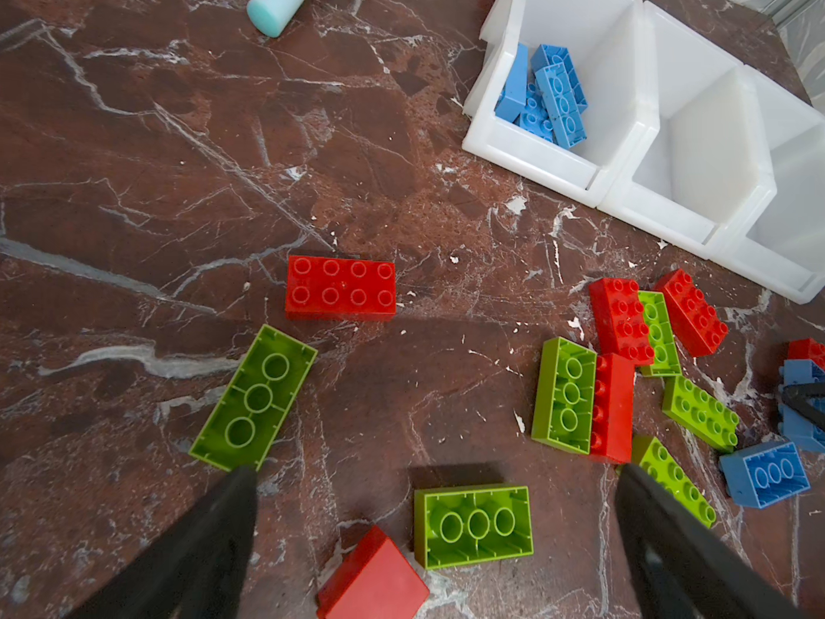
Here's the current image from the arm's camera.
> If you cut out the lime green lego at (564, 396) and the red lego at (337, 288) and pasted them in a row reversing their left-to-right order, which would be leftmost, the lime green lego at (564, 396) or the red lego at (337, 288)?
the lime green lego
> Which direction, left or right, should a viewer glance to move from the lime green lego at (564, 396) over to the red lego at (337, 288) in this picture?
left
